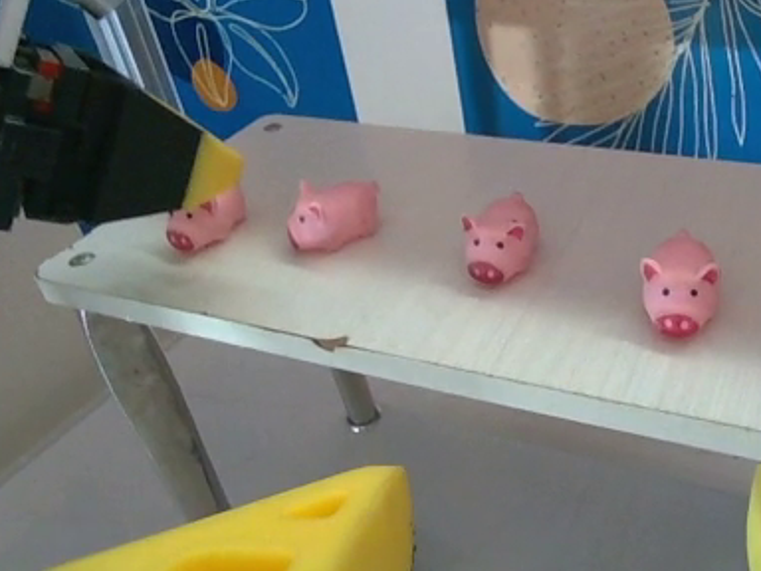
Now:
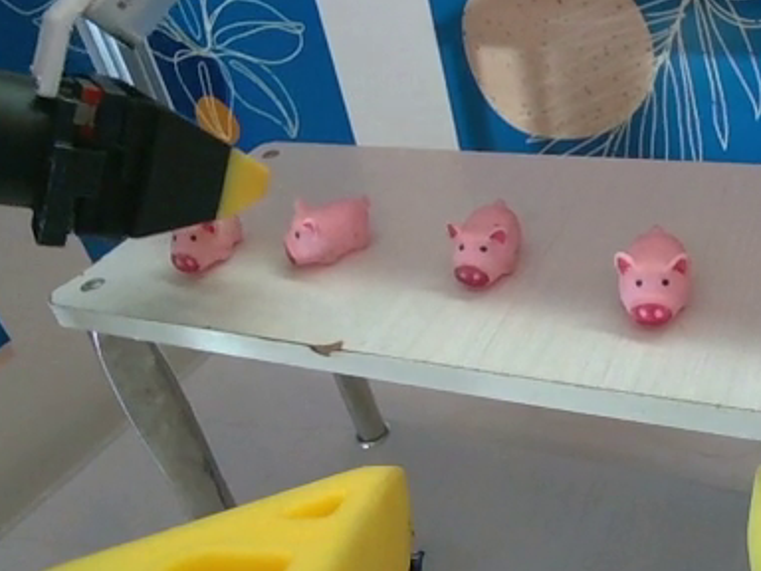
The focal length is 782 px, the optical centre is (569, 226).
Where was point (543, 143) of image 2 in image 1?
[553, 128]
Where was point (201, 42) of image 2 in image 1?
[200, 3]
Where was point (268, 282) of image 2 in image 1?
[268, 267]
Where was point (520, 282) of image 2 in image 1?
[535, 281]
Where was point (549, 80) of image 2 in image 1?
[563, 63]
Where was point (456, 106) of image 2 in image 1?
[464, 85]
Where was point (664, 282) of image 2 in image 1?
[693, 293]
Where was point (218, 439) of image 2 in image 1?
[203, 413]
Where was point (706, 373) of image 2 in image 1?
[734, 392]
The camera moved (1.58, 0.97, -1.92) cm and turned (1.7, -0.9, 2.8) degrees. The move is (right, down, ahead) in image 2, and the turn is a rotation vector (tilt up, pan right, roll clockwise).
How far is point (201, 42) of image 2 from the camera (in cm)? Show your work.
Same point in image 1: (200, 3)
Lens distortion: small
With the camera's turn undone = (200, 3) rotated by (-1.7, 0.9, -2.8) degrees = (208, 47)
Parallax in x = 208 - 201 = 7 px, too small to triangulate
Depth by eye ≈ 80.0 cm
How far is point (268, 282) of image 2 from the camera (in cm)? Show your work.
Same point in image 1: (268, 267)
Lens distortion: small
With the camera's turn undone = (268, 267) rotated by (-1.7, 0.9, -2.8) degrees = (284, 304)
Parallax in y = 304 - 282 = 22 px
Pixels from centre = 304 - 226 = 78 px
Depth = (focal length * move down - pixels from centre * move ahead) / parallax = (782 * 0.97 - 78 * (-1.92)) / 22 = (758.54 - (-149.76)) / 22 = 908.3 / 22 = 41.3 cm
